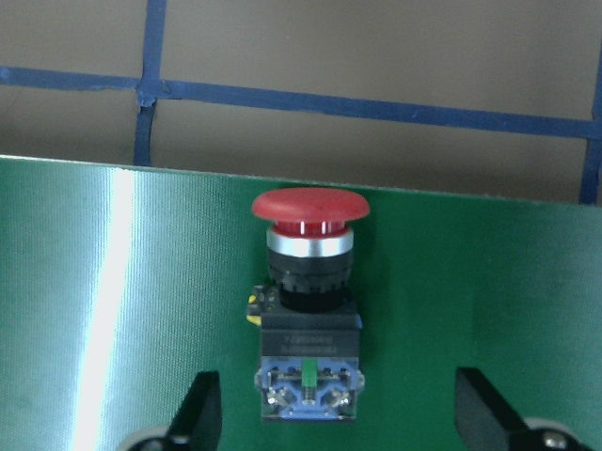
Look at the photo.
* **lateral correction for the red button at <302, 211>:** left
